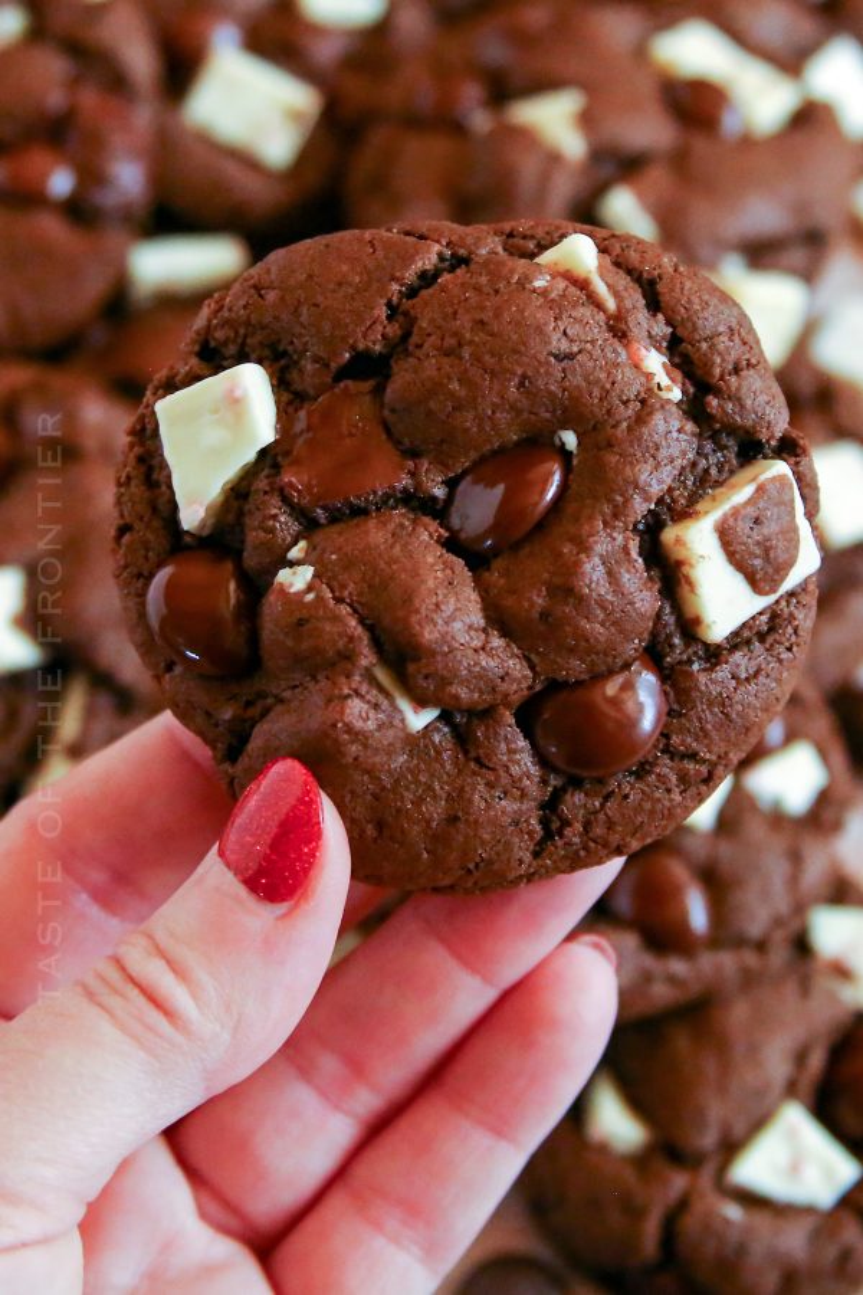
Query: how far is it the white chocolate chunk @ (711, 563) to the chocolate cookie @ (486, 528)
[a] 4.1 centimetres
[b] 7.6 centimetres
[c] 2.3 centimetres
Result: c
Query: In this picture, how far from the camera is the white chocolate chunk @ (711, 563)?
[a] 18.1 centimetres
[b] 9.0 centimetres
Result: a
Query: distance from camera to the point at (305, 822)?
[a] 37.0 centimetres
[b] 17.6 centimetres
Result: b
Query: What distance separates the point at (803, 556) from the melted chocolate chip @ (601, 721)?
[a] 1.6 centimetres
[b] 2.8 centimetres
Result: b
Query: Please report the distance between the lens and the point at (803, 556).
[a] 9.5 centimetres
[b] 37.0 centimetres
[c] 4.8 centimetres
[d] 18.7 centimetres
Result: d
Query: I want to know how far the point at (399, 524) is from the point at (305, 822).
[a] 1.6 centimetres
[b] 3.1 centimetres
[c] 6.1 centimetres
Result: b
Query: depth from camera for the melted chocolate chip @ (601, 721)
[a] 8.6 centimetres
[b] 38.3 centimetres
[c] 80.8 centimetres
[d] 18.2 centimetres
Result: d
